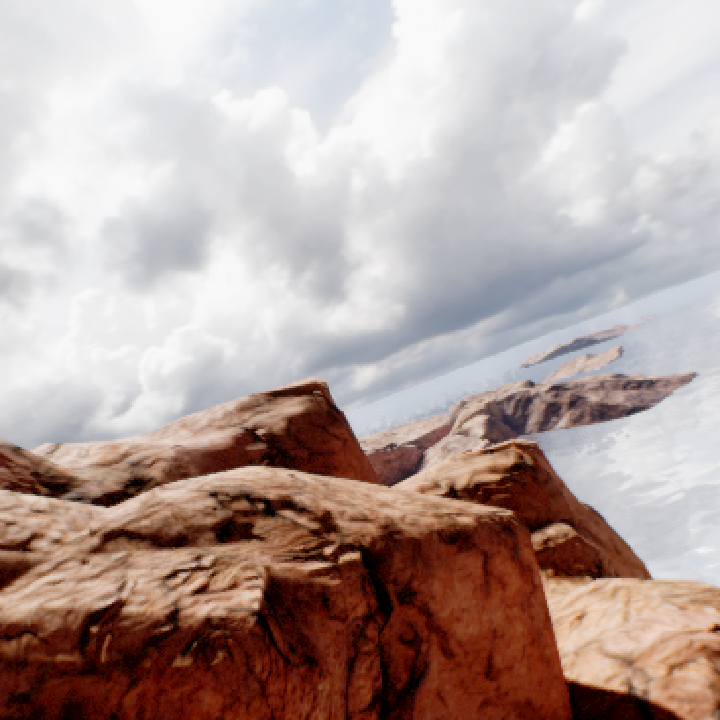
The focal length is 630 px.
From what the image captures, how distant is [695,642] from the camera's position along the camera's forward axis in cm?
1994

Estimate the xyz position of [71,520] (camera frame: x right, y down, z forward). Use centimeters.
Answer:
(-758, 424, 1538)

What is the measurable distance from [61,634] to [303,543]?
6205mm

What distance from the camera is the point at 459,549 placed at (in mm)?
18253

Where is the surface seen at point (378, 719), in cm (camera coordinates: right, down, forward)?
(47, 893, 1441)

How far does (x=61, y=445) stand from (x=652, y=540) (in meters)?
63.3

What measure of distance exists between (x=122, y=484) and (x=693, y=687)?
18.6 m

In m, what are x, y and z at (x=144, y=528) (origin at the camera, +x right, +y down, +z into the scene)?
(-5.44, 4.28, 14.90)

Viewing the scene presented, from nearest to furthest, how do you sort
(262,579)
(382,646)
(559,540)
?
(262,579)
(382,646)
(559,540)

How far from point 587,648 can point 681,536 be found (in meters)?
50.7

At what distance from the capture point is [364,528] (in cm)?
1695

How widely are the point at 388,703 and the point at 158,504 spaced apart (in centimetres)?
785

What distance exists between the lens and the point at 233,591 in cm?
1258

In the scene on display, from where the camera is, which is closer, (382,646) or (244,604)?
(244,604)

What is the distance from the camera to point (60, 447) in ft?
74.1

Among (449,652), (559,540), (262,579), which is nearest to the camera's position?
(262,579)

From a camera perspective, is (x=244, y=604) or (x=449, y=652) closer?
(x=244, y=604)

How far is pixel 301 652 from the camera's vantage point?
12.5 m

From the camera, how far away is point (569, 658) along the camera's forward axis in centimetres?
2241

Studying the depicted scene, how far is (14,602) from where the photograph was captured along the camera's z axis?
465 inches

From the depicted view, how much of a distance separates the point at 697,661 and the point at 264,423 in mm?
16918

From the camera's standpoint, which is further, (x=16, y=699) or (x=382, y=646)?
(x=382, y=646)

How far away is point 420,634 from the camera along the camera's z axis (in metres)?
15.9
